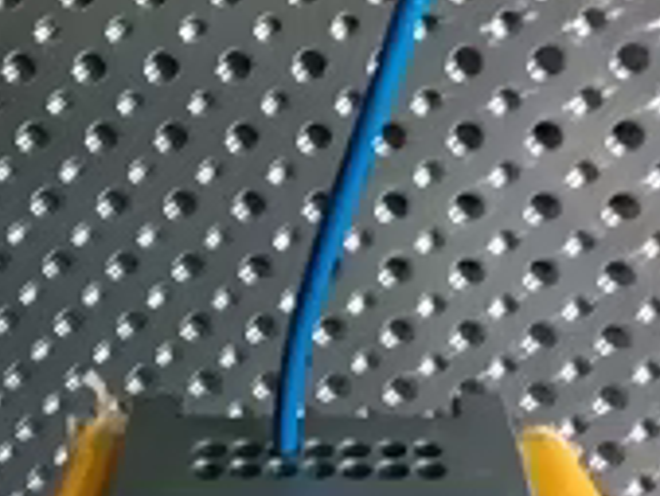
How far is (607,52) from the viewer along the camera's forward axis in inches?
11.62

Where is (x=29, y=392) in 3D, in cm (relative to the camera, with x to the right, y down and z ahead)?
(-9.6, 4.6, 37.0)

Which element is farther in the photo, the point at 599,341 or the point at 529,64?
the point at 599,341

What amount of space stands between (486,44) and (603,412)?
4.53 inches

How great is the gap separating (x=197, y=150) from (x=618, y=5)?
116 millimetres

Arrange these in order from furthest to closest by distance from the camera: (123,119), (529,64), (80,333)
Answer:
(80,333)
(123,119)
(529,64)

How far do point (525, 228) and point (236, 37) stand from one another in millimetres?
93

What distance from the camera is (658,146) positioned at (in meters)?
0.304

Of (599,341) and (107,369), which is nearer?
(599,341)

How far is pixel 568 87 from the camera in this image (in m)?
0.301

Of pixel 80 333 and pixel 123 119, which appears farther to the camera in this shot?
pixel 80 333

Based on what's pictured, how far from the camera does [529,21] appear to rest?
294 millimetres

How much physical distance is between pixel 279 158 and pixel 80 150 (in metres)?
0.057

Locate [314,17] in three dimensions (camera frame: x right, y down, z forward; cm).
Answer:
(-0.4, -5.9, 30.2)

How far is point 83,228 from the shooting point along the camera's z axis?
0.345 meters

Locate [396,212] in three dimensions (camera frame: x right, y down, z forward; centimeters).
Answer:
(1.8, -1.0, 32.6)

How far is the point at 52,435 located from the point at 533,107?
18.6 centimetres

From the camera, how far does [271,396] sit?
358 mm

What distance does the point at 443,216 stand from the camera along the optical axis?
0.322 meters

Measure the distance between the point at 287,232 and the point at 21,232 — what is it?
0.265 ft

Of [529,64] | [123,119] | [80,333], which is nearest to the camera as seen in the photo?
[529,64]

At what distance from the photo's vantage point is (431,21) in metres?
0.303

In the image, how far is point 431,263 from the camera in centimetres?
32.9
